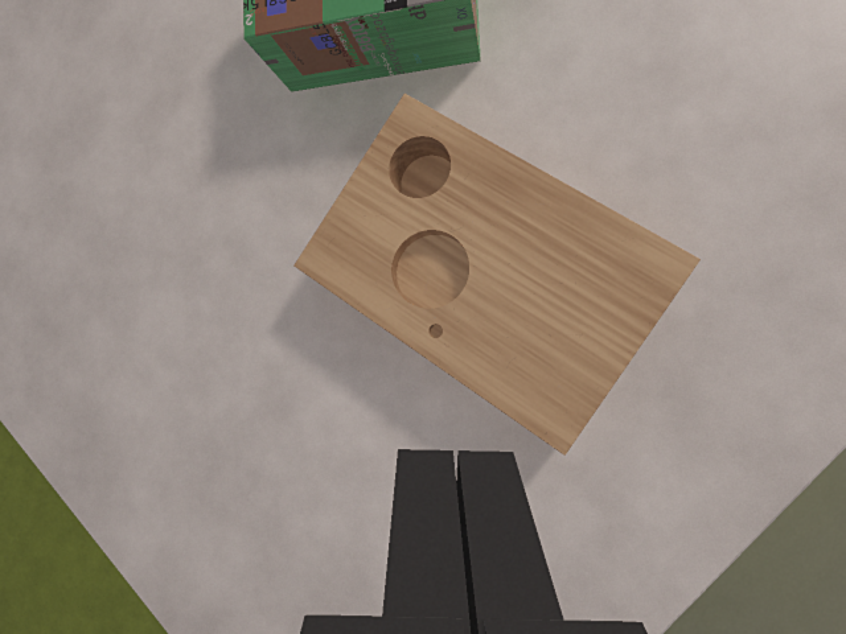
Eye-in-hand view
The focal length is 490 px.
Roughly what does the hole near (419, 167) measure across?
4 centimeters.
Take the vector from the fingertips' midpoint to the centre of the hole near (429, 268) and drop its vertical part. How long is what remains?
9 centimeters.
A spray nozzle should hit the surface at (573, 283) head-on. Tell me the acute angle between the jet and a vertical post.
0°.
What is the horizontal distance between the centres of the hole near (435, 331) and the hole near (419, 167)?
10 centimeters.
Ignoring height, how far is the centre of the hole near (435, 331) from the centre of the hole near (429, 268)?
4 centimeters.
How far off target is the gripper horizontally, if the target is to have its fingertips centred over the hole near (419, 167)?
15 centimeters.
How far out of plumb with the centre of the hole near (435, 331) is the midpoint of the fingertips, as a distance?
6 centimeters.
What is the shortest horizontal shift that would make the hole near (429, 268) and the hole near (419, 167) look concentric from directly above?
6 centimeters.
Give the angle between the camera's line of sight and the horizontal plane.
77°.
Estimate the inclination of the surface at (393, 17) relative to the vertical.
0°.
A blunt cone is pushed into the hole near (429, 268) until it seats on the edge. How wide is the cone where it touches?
5 centimeters.
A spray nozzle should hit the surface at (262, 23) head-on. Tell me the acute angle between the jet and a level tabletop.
90°.
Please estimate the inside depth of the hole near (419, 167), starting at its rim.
3 centimeters.
